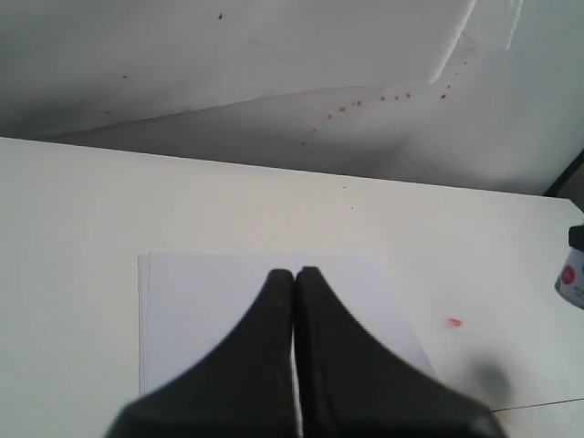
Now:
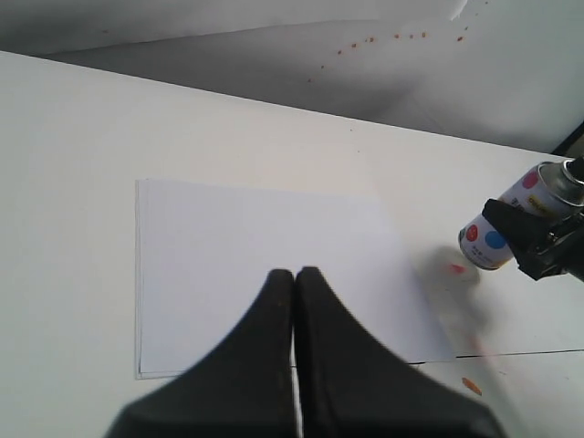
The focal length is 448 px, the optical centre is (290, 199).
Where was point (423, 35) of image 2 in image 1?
[408, 95]
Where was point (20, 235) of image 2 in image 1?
[30, 319]
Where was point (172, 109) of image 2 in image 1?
[172, 181]
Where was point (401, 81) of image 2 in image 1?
[391, 138]
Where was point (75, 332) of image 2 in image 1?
[81, 413]
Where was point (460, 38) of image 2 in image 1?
[443, 96]
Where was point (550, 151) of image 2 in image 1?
[542, 192]
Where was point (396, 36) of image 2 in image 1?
[382, 99]
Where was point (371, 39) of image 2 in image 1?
[359, 103]
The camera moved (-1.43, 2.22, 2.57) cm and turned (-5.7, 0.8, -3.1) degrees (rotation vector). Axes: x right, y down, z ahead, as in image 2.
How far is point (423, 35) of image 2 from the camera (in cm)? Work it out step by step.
Match in image 1: (408, 95)
Lens distortion: small
Corrected for the turn = (408, 95) rotated by (5.7, -0.8, 3.1) degrees = (411, 54)
Disparity in y = 54 - 35 = 19 px
Pixels from centre = 54 - 199 = -145 px
Depth = (focal length * move down - pixels from centre * move ahead) / disparity = (448 * 2.22 - (-145) * 2.57) / 19 = (994.56 - (-372.65)) / 19 = 1367.21 / 19 = 72.0 cm
